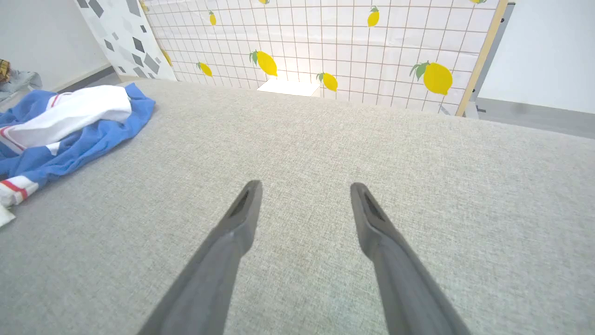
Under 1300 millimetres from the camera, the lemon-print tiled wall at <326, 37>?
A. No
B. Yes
B.
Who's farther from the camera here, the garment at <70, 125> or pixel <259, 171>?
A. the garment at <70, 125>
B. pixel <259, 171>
A.
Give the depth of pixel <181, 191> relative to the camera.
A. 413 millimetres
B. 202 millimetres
B.
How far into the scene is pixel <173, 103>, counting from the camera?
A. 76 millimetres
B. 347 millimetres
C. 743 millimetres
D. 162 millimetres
B.
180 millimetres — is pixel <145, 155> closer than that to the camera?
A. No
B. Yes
A.
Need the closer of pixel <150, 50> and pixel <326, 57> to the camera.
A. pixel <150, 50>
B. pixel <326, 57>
B.
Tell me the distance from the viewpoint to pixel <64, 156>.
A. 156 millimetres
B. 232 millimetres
B.
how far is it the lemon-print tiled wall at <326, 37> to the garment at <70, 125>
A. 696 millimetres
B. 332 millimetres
A.
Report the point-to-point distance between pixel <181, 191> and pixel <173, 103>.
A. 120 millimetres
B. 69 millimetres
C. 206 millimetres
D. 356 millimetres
C.
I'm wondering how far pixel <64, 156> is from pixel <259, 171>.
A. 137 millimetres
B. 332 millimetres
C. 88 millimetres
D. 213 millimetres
D.
